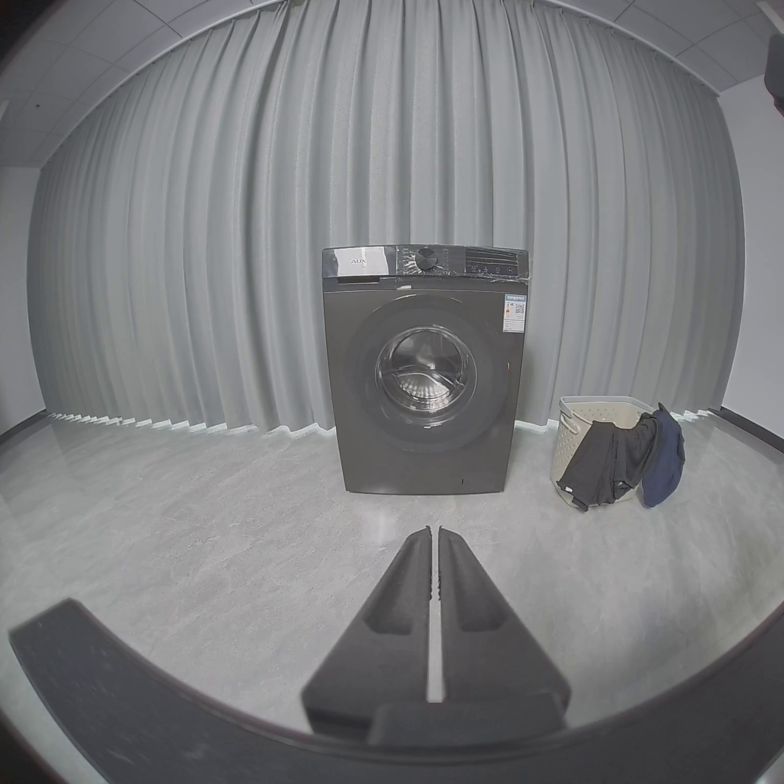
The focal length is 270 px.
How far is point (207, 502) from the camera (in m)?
0.82
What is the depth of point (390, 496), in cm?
95.3
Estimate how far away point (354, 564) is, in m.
0.67
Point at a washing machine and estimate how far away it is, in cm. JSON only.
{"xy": [424, 367], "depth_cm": 80.2}
